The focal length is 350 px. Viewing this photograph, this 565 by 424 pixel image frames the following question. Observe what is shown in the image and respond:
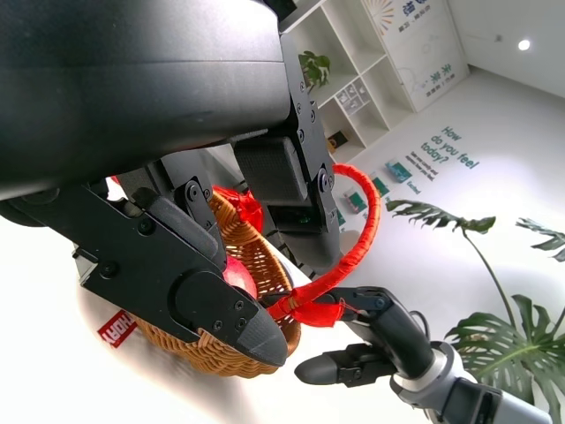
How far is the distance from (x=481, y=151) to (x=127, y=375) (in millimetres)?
3693

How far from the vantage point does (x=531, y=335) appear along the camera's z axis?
1.45 metres

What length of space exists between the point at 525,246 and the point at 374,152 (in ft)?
6.52

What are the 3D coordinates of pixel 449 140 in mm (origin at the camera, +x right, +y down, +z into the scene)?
(1679, -745, 3598)

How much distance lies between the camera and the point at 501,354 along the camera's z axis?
55.14 inches

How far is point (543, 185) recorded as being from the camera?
280.8 centimetres

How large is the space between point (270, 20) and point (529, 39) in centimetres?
393.5

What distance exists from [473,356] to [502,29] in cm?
317.8

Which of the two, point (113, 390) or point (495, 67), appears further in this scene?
point (495, 67)

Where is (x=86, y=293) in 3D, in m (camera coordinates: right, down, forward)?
(-0.157, 0.064, 0.270)

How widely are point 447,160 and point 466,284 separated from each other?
4.429 feet

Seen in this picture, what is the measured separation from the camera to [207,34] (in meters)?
0.07

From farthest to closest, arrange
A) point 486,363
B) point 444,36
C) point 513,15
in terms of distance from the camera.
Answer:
point 444,36, point 513,15, point 486,363

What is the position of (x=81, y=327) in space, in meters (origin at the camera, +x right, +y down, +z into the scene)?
(-0.147, 0.083, 0.249)

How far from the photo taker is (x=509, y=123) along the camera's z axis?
3299mm

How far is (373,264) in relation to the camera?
10.675 feet

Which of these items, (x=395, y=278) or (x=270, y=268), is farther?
(x=395, y=278)

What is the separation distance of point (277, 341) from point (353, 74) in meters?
4.32

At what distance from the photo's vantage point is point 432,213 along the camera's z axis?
7.235 ft

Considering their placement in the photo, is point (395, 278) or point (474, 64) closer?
point (395, 278)

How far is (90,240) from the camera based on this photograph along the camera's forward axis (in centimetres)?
8.0

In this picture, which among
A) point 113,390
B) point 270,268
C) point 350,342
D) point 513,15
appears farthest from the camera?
point 513,15

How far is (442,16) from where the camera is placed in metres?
3.71
